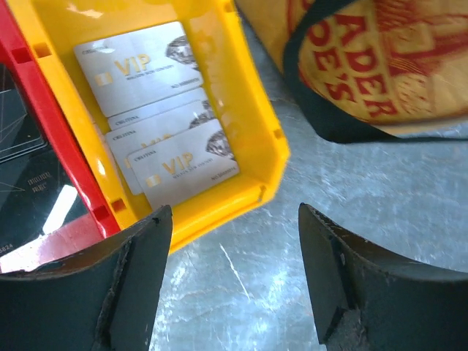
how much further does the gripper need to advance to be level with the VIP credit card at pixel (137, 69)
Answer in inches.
About 5.1 inches.

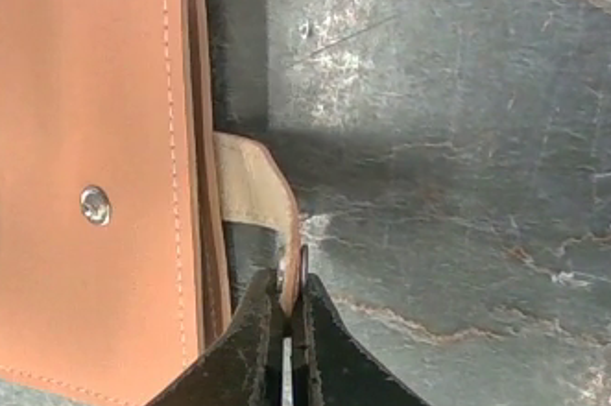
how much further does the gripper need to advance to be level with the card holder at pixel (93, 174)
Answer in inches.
About 0.9 inches.

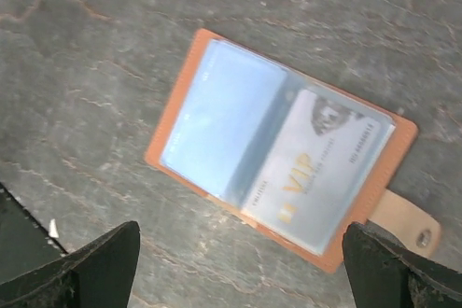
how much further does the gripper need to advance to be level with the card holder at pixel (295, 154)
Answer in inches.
About 3.2 inches.

